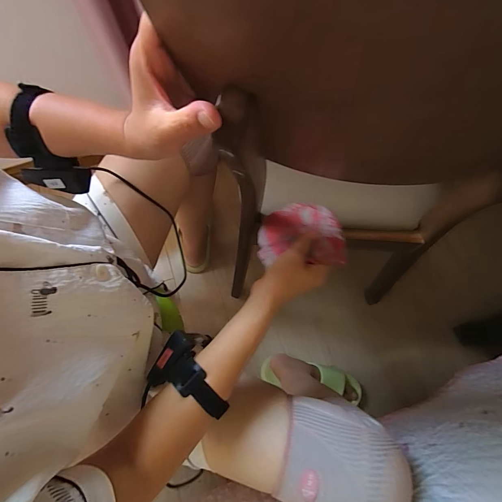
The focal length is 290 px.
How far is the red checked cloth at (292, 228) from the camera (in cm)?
44.2
